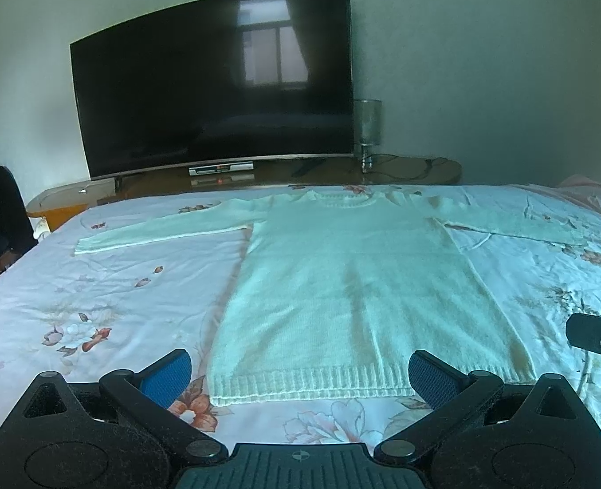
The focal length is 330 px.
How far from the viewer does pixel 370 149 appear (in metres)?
1.355

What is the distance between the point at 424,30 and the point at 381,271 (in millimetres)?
1277

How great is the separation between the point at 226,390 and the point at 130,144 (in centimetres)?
128.1

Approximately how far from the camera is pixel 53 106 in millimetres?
1377

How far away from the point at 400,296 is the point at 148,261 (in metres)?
0.408

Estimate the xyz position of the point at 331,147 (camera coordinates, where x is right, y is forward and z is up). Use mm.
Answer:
(116, 1221, 366)

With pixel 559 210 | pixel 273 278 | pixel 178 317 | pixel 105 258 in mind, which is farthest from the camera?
pixel 559 210

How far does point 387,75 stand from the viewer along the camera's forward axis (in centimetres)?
129.0

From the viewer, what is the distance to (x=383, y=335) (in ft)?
1.149

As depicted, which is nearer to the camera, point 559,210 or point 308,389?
point 308,389

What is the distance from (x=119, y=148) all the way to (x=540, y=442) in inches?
60.25

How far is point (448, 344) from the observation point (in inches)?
13.00

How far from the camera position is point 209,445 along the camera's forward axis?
0.059m

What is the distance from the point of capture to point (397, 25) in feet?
3.838

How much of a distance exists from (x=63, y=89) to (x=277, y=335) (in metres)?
1.875

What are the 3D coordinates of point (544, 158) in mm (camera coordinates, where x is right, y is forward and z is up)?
(1268, 1351, 480)

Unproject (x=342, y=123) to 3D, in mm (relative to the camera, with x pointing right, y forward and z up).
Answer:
(153, 1175, 449)

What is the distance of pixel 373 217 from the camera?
25.34 inches

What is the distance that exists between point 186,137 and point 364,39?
0.855 metres

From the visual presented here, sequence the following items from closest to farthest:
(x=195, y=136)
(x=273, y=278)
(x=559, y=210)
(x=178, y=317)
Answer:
(x=178, y=317) < (x=273, y=278) < (x=559, y=210) < (x=195, y=136)

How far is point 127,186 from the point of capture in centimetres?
130.3

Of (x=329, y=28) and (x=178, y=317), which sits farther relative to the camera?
(x=329, y=28)

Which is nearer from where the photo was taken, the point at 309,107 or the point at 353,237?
the point at 353,237
